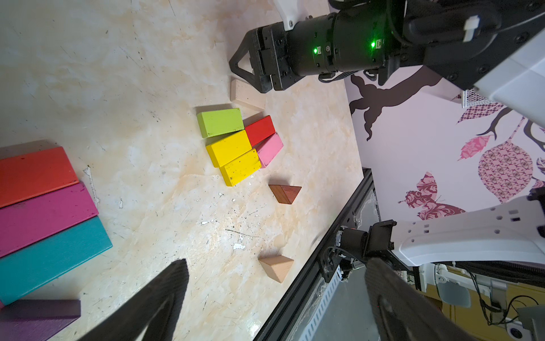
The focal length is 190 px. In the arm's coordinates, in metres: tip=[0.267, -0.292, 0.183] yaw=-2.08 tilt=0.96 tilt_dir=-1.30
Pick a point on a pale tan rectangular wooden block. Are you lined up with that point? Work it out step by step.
Pale tan rectangular wooden block: pixel (246, 97)
Spot straight below the gripper: (166, 228)
Gap right in the image ≈ 0.096 m
Gap up in the image ≈ 0.173 m
Image right, in the arm's axes = (cos(yaw), sin(yaw)) = (cos(-2.08), sin(-2.08)) = (-0.487, -0.873)
Image up, in the arm's axes = (-sin(yaw), cos(yaw)) = (0.873, -0.487)
Move = gap right × image right + gap up × image up = 0.096 × (-0.487, -0.873) + 0.173 × (0.873, -0.487) = (0.104, -0.168) m
New position = tip + move = (0.267, -0.292) + (0.104, -0.168) = (0.371, -0.460) m
Distance to move = √(0.104² + (-0.168)²) = 0.198 m
Lined up (within 0.02 m)? 0.198 ≥ 0.02, so no
